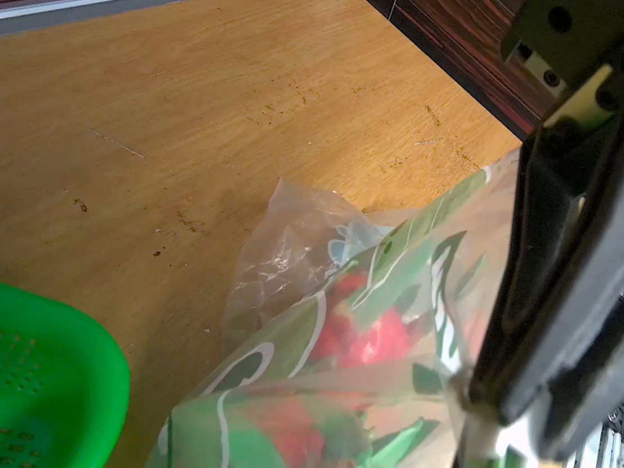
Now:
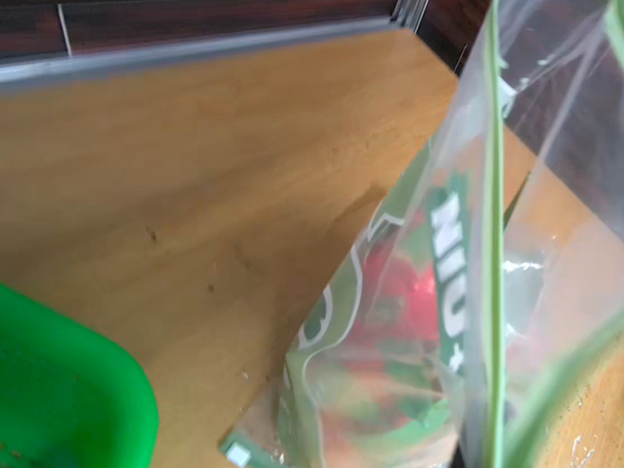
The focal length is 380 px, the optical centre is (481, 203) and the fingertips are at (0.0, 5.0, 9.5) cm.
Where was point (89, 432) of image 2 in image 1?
[60, 394]
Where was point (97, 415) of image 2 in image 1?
[65, 373]
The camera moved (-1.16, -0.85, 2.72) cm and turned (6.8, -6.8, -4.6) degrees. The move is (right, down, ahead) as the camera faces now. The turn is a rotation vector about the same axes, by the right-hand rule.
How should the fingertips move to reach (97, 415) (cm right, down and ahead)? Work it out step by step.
Same point in image 1: (65, 373)
Lens distortion: small
With the camera's turn undone = (65, 373) rotated by (-6.8, 6.8, 4.6) degrees = (123, 376)
Disparity in y = 376 - 415 = -39 px
Pixels from centre = 376 - 203 = 173 px
Depth = (focal length * move down - pixels from centre * move ahead) / disparity = (380 * (-0.85) - 173 * 2.72) / (-39) = (-323 - 470.56) / (-39) = -793.56 / (-39) = 20.3 cm
Right of the camera: about -20.6 cm
Down from the camera: about 10.6 cm
From the fingertips = (right, down, depth) - fingertips = (-20.6, 10.6, 20.3) - (0.0, 5.0, 9.5) = (-20.6, 5.6, 10.8) cm
Would closing now pinch that exact spot? no
